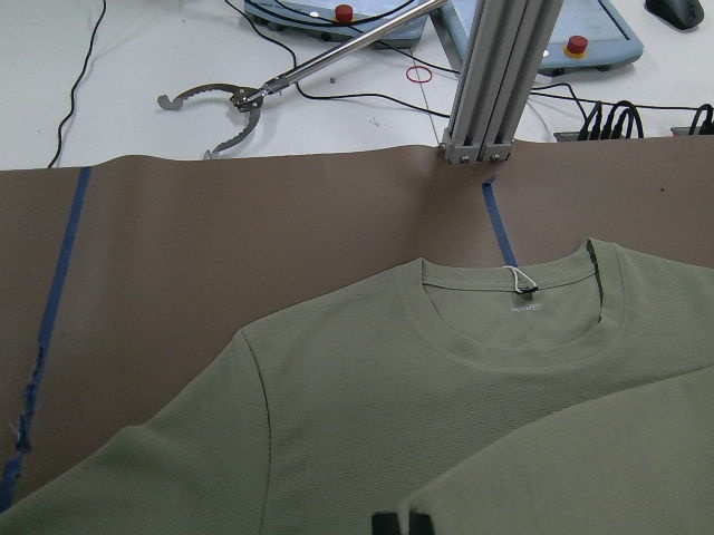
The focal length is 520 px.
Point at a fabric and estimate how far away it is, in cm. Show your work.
Position in the image: (358, 392)
Endpoints: (314, 299), (399, 502)
Size in pixels = √((399 − 314)² + (502 − 299)²) = 220 px
Physical size ≈ 17.1 cm
Distance = focal length × physical size / size in pixels = 520 × 17.1 / 220 = 40.4 cm
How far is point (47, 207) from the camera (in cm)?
48.7
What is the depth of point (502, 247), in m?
0.480
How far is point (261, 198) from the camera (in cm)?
50.4
